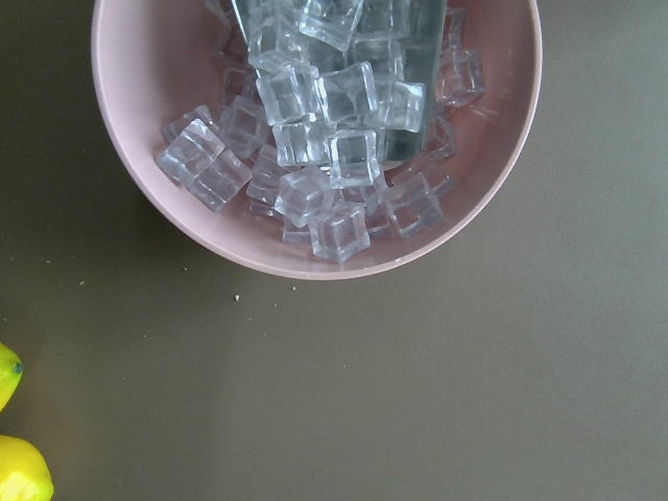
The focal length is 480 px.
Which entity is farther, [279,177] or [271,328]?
[271,328]

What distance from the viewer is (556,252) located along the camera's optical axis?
330mm

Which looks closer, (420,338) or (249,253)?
(249,253)

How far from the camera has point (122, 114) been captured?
22.3 centimetres

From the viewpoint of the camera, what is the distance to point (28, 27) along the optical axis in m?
0.30

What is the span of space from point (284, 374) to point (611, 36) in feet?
1.03

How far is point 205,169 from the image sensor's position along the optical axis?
0.813ft

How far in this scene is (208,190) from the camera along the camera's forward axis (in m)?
0.25

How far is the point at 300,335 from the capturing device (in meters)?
0.32

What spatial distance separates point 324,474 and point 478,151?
234 mm

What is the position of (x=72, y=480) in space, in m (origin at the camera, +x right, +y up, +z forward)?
(-0.175, -0.154, 0.319)

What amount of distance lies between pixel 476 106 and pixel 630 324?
19.6 centimetres

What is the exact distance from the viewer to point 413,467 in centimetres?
33.4

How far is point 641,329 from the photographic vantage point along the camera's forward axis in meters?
0.34

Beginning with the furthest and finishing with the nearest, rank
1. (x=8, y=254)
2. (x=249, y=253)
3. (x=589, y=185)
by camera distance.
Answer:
(x=589, y=185) → (x=8, y=254) → (x=249, y=253)

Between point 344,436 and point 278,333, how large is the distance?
0.279 ft

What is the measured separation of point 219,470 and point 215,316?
10.5 centimetres

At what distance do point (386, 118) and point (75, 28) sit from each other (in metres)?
0.21

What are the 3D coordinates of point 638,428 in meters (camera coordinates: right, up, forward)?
(0.216, -0.128, 0.342)

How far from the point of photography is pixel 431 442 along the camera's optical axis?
334 millimetres

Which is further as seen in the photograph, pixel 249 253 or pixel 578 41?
pixel 578 41

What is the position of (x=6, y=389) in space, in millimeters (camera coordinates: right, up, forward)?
(-191, -82, 280)

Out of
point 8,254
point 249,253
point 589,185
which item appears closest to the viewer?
point 249,253
